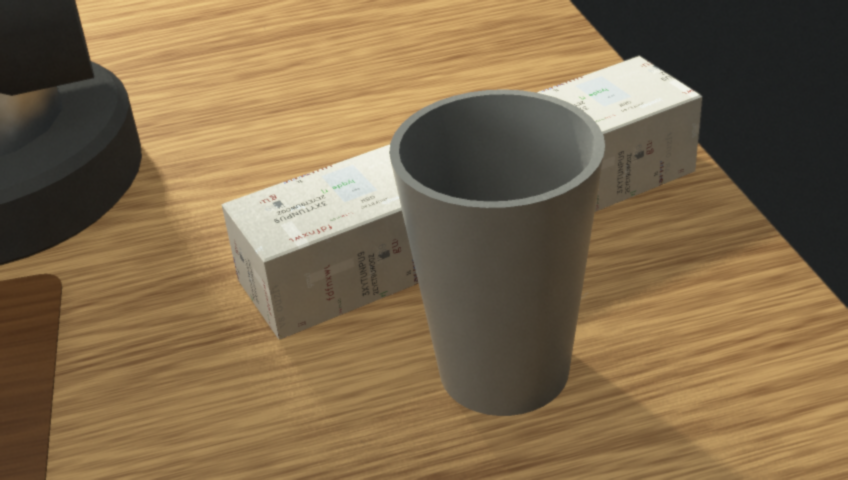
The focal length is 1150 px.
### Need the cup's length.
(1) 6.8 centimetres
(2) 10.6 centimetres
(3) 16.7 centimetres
(2)

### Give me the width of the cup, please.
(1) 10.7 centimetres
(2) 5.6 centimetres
(2)

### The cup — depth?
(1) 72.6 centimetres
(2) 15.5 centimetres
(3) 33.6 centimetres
(3)

